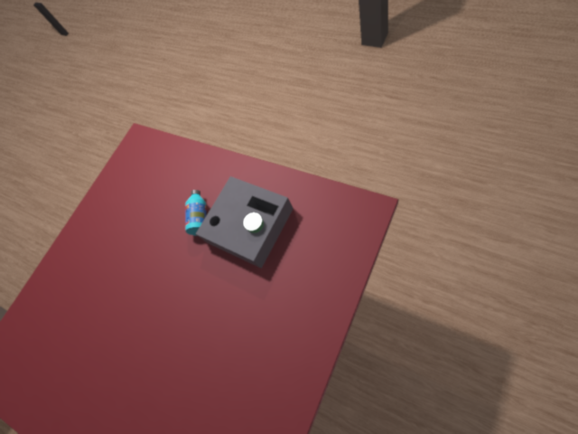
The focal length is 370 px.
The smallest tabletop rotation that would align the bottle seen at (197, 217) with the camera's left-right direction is 83 deg.
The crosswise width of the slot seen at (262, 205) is 3 cm.
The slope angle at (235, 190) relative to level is 0 deg.
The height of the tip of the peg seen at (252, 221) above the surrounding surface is 2 cm.
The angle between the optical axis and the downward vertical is 27 deg.
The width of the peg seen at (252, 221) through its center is 5 cm.
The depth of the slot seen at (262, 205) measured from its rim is 6 cm.
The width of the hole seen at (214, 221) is 3 cm.
